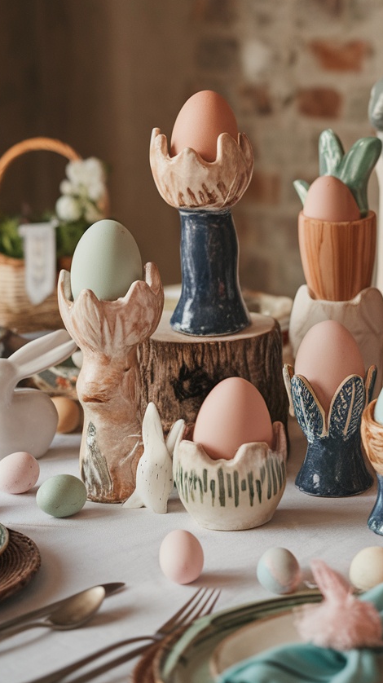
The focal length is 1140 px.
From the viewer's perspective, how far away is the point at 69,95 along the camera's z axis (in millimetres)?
3575

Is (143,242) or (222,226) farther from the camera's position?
(143,242)

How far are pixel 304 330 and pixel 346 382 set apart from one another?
0.53 feet

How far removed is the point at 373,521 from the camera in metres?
0.98

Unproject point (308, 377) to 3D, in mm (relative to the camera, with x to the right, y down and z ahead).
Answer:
(106, 33, 1035)

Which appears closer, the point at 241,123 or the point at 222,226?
the point at 222,226

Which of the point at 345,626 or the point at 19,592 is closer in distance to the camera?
the point at 345,626

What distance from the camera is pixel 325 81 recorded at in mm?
3046

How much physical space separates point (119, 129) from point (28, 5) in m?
0.49

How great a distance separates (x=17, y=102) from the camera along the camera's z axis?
351 centimetres

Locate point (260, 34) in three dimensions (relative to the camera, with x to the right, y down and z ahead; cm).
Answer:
(19, -85, 314)

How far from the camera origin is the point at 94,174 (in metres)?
1.96

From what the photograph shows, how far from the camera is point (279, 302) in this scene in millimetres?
1564

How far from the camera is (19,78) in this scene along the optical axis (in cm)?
351

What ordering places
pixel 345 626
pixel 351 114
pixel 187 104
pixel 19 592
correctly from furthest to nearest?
pixel 351 114, pixel 187 104, pixel 19 592, pixel 345 626

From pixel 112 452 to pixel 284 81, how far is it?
2.22 m

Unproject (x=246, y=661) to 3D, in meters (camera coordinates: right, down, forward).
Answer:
(0.03, 0.19, 0.71)

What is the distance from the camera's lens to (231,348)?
110cm

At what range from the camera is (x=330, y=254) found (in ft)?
3.74

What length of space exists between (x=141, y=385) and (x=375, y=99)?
418mm

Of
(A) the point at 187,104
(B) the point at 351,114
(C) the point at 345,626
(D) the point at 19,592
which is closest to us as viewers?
(C) the point at 345,626

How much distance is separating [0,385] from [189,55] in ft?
7.58

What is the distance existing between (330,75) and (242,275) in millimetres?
700
